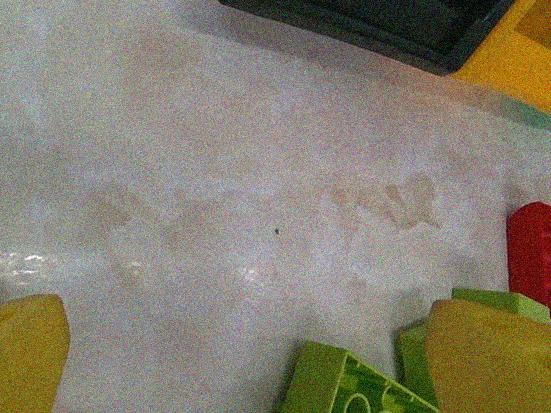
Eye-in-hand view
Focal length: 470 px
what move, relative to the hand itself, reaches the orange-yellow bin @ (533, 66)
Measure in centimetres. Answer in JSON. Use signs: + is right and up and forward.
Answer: {"right_cm": 14.3, "up_cm": 1.0, "forward_cm": 15.6}
